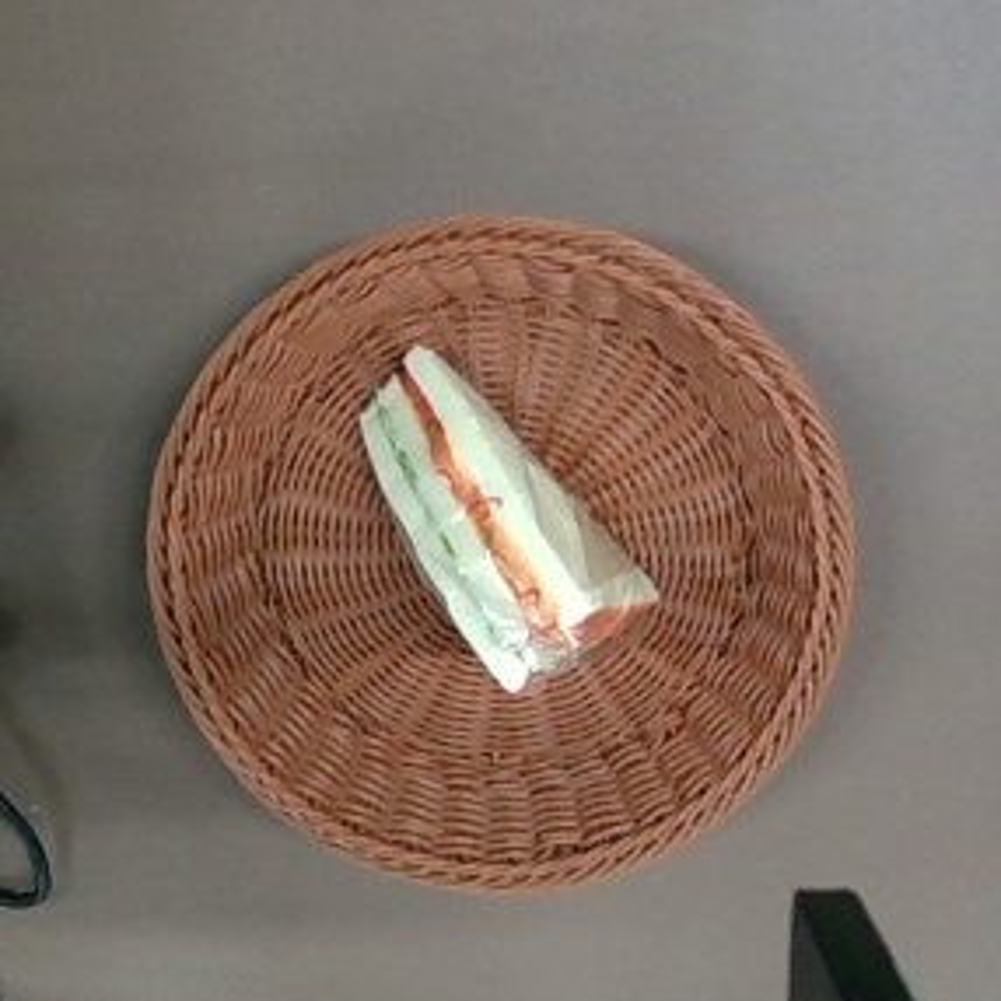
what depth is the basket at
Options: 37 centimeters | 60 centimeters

60 centimeters

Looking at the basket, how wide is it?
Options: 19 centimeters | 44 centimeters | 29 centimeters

29 centimeters

